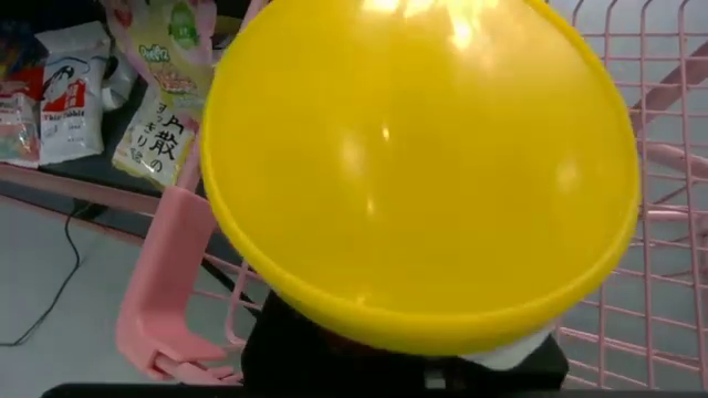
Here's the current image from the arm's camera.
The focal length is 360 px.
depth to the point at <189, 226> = 7 inches
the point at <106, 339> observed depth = 43 inches
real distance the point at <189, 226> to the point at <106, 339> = 47 inches
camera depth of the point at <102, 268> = 46 inches
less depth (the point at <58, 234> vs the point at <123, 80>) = the point at <123, 80>
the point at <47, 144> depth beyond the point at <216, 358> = 16 inches
